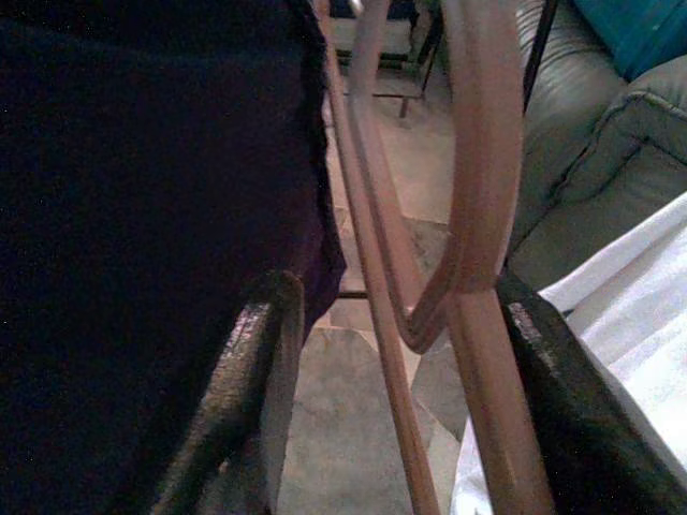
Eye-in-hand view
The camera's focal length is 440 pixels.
1. For this image, determine the depth of pixel 267,386.
approx. 6.5 centimeters
2. the depth at pixel 625,72?
approx. 63.8 centimeters
3. In terms of distance to the camera, which is greater: pixel 632,159 or pixel 258,323?
pixel 632,159
4. What's the range from the camera to pixel 599,304?
approx. 56.2 centimeters
